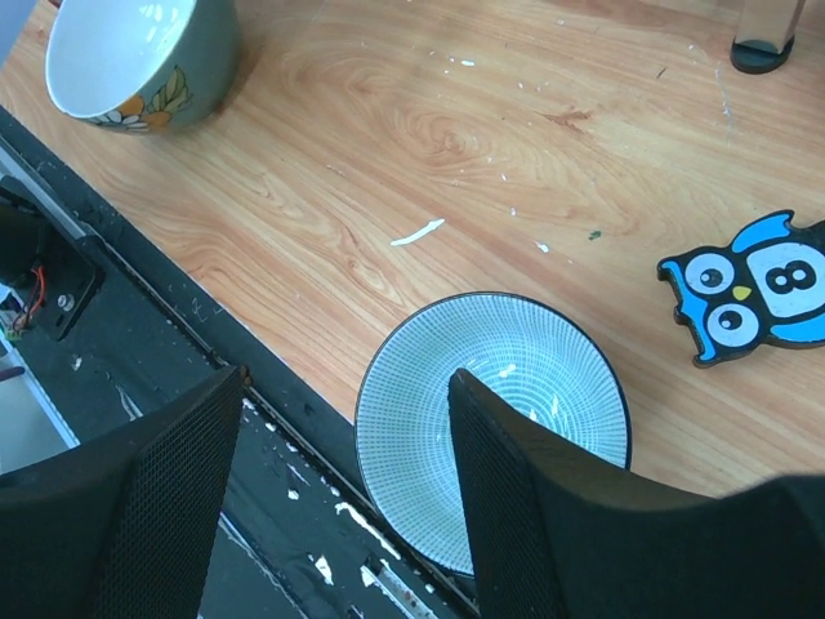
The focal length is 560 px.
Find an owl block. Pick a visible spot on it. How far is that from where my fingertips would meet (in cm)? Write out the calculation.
Where the fingertips would meet: pixel (344, 379), depth ≈ 14.9 cm
Owl block: pixel (767, 290), depth ≈ 21.9 cm
Forward = object depth − fingertip depth = 21.9 − 14.9 = 7.0 cm
Right of the fingertips ≈ 16.6 cm
Down from the fingertips ≈ -2.6 cm
Straight-line distance = √(forward² + right² + down²) = √(7.0² + 16.6² + (-2.6)²) = 18.2 cm
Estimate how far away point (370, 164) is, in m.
0.344
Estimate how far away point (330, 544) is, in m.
0.304
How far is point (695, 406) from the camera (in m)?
0.238
